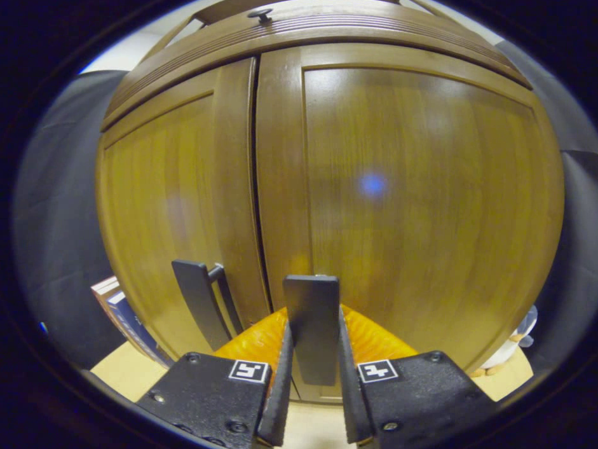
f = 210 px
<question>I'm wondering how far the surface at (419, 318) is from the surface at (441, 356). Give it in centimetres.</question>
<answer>9 cm.</answer>
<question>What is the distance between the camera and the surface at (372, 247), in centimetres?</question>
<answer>12 cm.</answer>
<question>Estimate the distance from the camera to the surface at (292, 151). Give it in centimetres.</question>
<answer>12 cm.</answer>
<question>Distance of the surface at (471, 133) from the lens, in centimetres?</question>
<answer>8 cm.</answer>
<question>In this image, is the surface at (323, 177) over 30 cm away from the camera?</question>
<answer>No.</answer>
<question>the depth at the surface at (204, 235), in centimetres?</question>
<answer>15 cm.</answer>
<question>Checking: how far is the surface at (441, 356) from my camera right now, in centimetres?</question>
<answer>5 cm.</answer>
